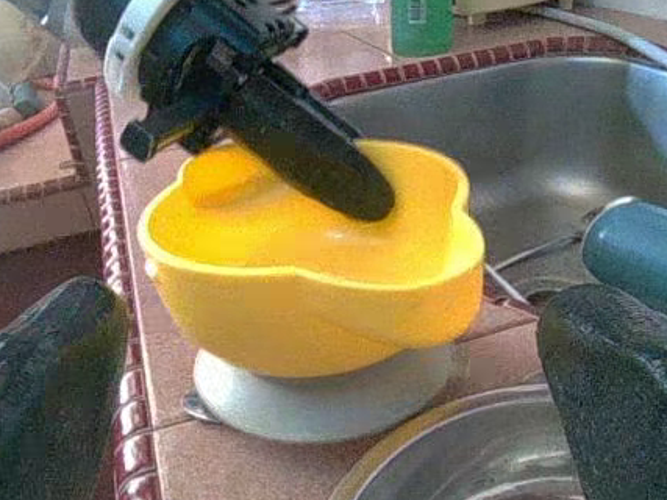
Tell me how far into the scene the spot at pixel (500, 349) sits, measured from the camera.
about 25.3 cm
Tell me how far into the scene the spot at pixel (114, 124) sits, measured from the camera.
about 53.8 cm
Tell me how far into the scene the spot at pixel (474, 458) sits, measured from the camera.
about 18.7 cm
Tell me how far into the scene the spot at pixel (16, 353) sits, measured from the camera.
about 7.1 cm
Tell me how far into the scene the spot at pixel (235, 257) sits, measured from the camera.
about 24.1 cm
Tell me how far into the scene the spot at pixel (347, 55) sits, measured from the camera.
about 67.0 cm
